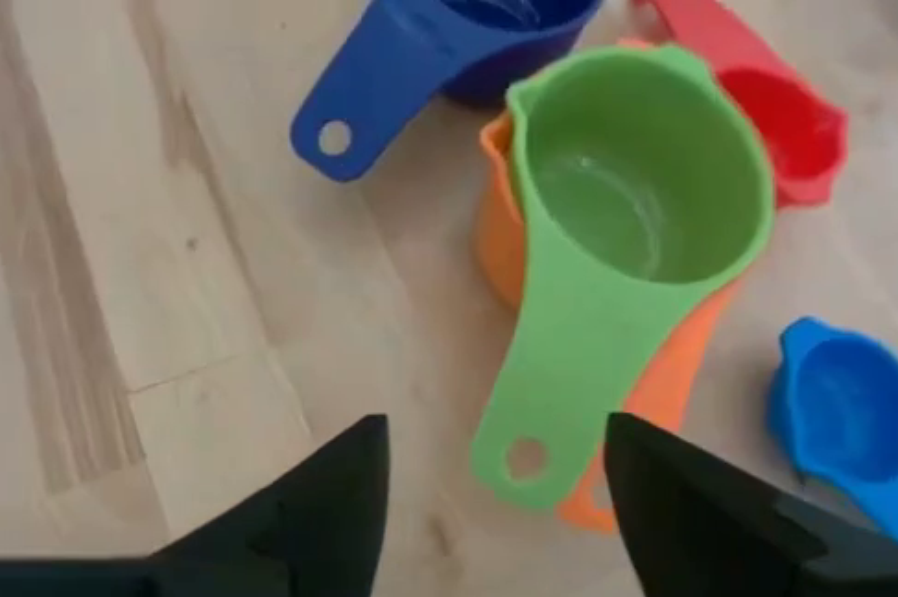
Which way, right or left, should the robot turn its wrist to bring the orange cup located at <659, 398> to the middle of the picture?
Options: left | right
right
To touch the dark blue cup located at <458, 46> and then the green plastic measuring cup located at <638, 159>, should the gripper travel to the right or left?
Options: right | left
right
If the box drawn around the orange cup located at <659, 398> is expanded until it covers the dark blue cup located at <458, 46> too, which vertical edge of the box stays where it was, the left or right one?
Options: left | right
right
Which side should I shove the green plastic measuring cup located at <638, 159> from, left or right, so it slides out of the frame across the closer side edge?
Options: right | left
left
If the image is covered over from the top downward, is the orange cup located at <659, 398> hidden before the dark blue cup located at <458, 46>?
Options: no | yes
no
